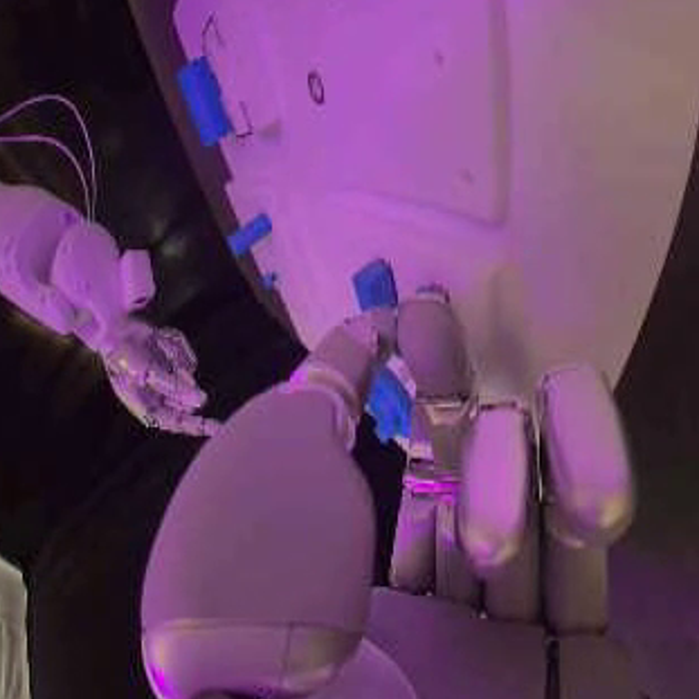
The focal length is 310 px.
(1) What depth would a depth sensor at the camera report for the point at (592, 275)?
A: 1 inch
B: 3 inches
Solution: B
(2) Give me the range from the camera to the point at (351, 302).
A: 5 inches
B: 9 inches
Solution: B
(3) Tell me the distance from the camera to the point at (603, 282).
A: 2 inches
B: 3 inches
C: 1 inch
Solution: B
